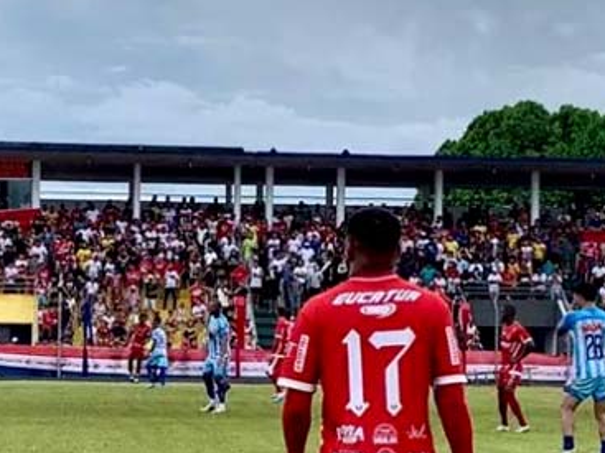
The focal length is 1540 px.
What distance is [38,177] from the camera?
212ft

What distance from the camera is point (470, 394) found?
3756cm

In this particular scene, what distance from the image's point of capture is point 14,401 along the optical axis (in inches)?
1228

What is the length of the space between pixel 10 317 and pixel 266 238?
11945 millimetres

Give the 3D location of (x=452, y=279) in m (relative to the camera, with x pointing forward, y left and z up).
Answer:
(53.76, -5.19, -1.84)

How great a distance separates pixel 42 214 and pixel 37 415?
36.2m

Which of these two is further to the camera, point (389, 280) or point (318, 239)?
point (318, 239)

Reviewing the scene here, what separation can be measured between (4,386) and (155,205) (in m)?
25.4

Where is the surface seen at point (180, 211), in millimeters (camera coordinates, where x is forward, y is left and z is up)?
(62722, 4991, 606)

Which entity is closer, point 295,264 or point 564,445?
point 564,445

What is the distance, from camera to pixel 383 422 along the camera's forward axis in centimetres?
610

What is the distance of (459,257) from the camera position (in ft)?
187

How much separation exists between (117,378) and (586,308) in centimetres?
2864

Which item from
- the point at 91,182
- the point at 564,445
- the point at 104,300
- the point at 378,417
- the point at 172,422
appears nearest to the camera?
the point at 378,417

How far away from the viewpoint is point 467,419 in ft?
20.9

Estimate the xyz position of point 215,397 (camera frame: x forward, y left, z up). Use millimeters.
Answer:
(29982, 1712, -3363)

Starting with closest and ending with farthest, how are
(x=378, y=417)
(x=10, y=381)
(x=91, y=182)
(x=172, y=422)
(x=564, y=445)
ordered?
(x=378, y=417), (x=564, y=445), (x=172, y=422), (x=10, y=381), (x=91, y=182)

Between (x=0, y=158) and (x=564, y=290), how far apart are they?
25038 mm

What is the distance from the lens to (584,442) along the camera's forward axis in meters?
22.0

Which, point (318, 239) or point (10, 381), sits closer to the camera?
point (10, 381)

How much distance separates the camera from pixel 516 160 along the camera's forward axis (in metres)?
64.3

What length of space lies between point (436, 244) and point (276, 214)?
9785mm

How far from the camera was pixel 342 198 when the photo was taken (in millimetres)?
66250
